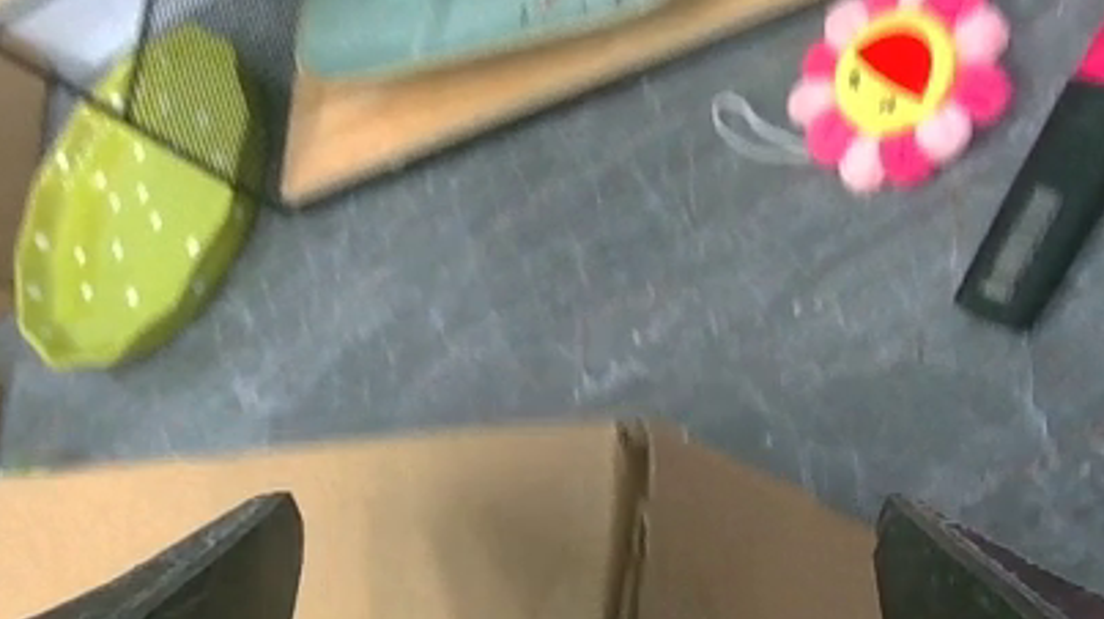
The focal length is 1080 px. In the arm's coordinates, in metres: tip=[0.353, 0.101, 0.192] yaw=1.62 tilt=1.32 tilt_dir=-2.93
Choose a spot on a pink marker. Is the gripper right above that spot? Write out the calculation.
Pink marker: at (1094, 132)
Spot straight below the gripper: (594, 522)
Gap right in the picture ≈ 0.063 m
Gap up in the picture ≈ 0.135 m
Picture right, in the arm's axes = (cos(yaw), sin(yaw)) = (cos(1.62), sin(1.62)) = (-0.049, 0.999)
Picture up, in the arm's axes = (-sin(yaw), cos(yaw)) = (-0.999, -0.049)
Move = gap right × picture right + gap up × picture up = 0.063 × (-0.049, 0.999) + 0.135 × (-0.999, -0.049) = (-0.138, 0.056) m
New position = tip + move = (0.353, 0.101) + (-0.138, 0.056) = (0.215, 0.157) m
Distance to move = √((-0.138)² + 0.056²) = 0.149 m
Lined up (within 0.02 m)? 0.149 ≥ 0.02, so no
